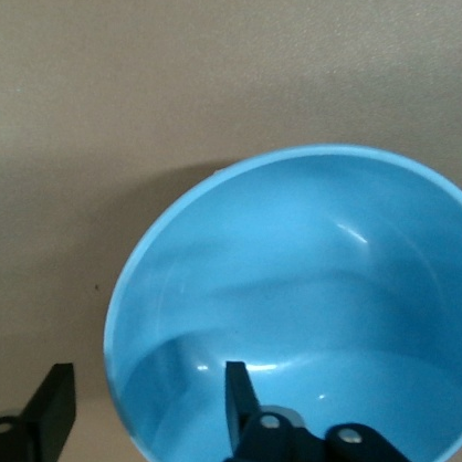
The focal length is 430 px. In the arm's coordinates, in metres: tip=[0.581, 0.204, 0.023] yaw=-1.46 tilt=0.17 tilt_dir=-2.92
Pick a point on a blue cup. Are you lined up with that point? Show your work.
Blue cup: pixel (334, 266)
Spot straight below the gripper: (150, 383)
Error right in the image ≈ 0.078 m
Error up in the image ≈ 0.038 m
Image right, in the arm's axes = (cos(yaw), sin(yaw)) = (cos(-1.46), sin(-1.46)) = (0.111, -0.994)
Image up, in the arm's axes = (-sin(yaw), cos(yaw)) = (0.994, 0.111)
Move = error right × image right + error up × image up = 0.078 × (0.111, -0.994) + 0.038 × (0.994, 0.111) = (0.046, -0.073) m
Target = tip + move = (0.581, 0.204) + (0.046, -0.073) = (0.627, 0.131) m
Distance to move = √(0.046² + (-0.073)²) = 0.086 m
Lined up (within 0.02 m)? 0.086 ≥ 0.02, so no
